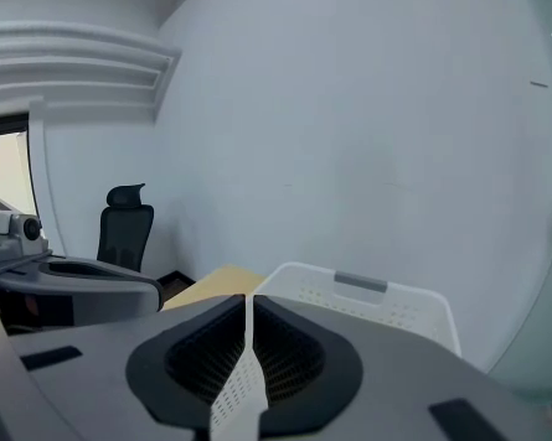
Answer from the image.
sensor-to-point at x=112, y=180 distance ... 111.6 centimetres
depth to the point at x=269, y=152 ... 85.2 centimetres
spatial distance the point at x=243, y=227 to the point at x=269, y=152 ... 45.3 centimetres
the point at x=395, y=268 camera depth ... 70.9 centimetres
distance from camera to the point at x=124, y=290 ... 9.6 centimetres
